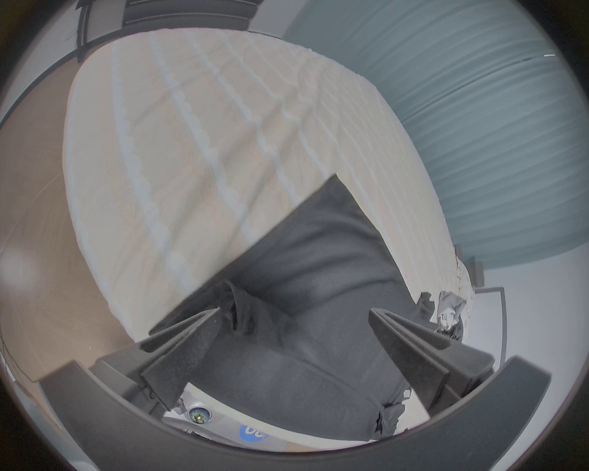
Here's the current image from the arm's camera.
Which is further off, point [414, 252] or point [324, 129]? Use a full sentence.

Ranking point [414, 252] and point [324, 129] by depth, the farther comes out as point [414, 252].

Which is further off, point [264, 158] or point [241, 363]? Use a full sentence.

Ranking point [264, 158] and point [241, 363] by depth, the farther comes out as point [264, 158].

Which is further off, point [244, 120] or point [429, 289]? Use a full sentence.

Ranking point [244, 120] and point [429, 289] by depth, the farther comes out as point [429, 289].

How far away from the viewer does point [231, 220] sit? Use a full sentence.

Point [231, 220] is at a depth of 15.3 centimeters.

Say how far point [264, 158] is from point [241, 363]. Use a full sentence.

The straight-line distance between point [264, 158] and point [241, 363] is 22.8 centimeters.

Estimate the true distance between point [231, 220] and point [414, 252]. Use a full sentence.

The distance of point [231, 220] from point [414, 252] is about 47.8 centimeters.

